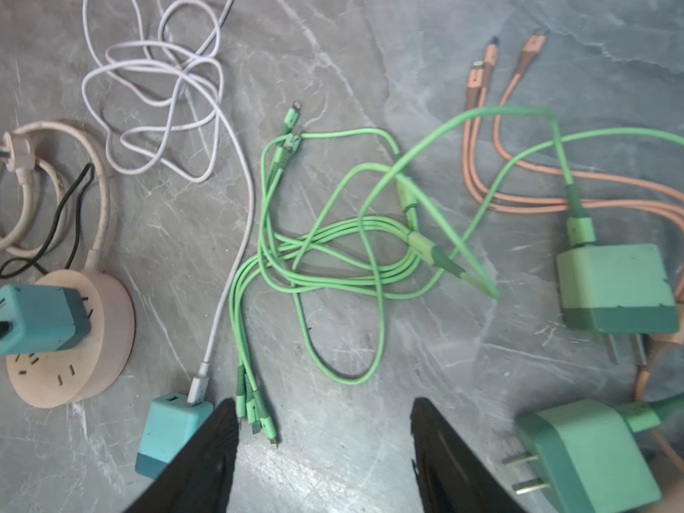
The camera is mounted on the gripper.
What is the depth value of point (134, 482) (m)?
Point (134, 482) appears at a camera distance of 0.220 m.
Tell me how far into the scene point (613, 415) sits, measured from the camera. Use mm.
Looking through the camera, point (613, 415) is about 162 mm away.
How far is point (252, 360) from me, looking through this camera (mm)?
The camera is separated from point (252, 360) by 219 mm.
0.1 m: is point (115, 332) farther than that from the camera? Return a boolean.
true
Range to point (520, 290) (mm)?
The estimated depth of point (520, 290) from the camera is 198 mm.
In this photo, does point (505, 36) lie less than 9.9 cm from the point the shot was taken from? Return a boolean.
false
